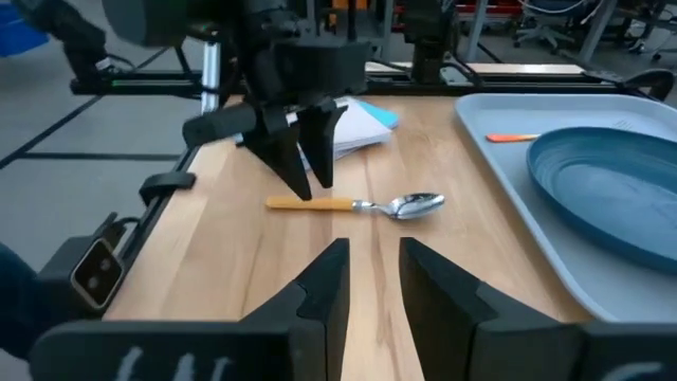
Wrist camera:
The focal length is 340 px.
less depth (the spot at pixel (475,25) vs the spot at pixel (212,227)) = the spot at pixel (212,227)
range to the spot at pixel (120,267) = 28.2 centimeters
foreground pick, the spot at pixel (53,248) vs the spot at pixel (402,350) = the spot at pixel (402,350)
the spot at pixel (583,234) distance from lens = 32.7 centimeters
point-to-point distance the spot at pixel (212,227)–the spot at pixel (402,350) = 21.2 centimeters
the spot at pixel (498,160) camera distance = 44.2 centimeters
